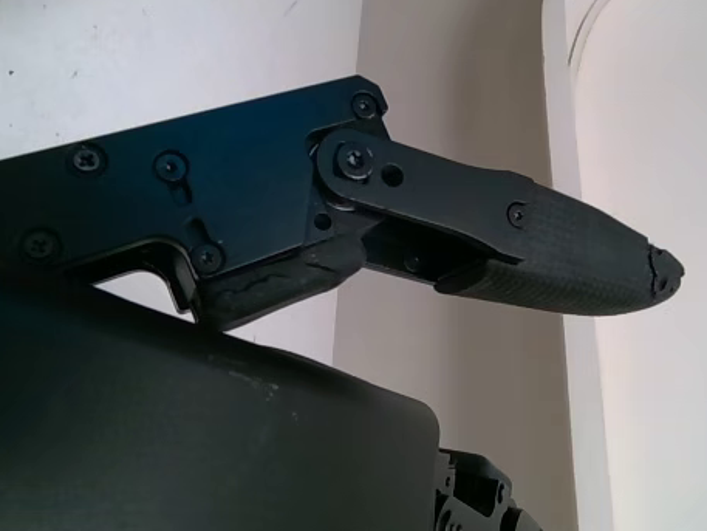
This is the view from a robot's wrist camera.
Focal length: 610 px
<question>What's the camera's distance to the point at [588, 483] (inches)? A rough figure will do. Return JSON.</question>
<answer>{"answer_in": 20}</answer>
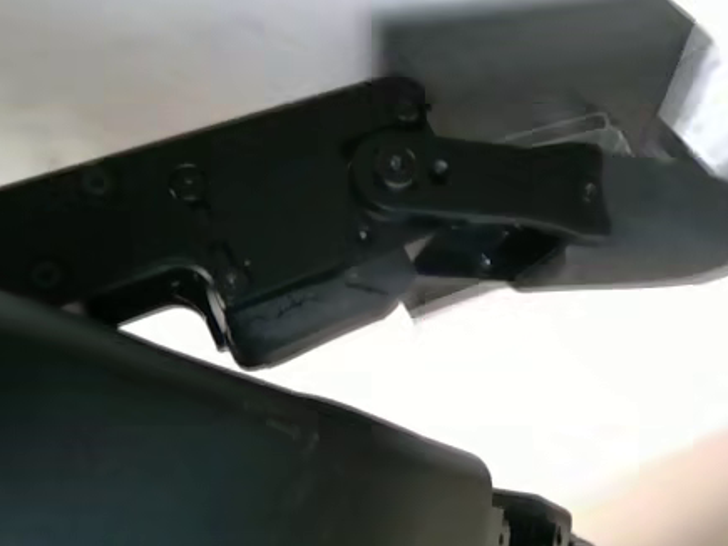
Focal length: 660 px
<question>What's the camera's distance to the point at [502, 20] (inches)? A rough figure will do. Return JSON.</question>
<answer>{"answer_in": 7}</answer>
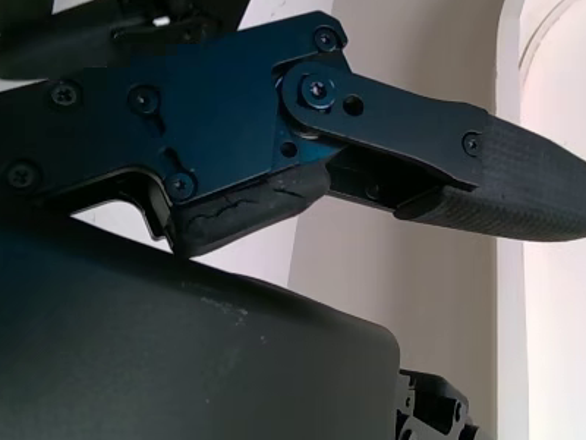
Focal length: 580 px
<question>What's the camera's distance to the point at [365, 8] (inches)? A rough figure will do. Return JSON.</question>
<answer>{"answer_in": 33}</answer>
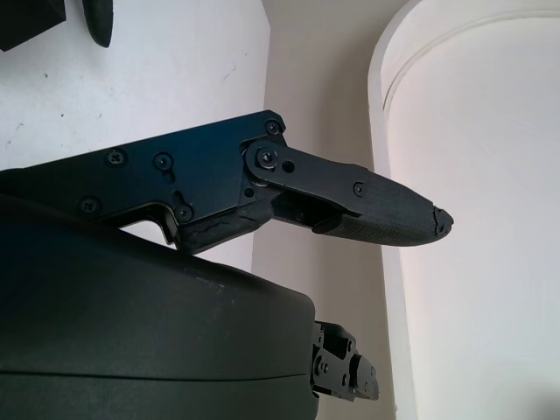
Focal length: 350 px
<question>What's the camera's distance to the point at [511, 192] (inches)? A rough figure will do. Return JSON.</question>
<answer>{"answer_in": 23}</answer>
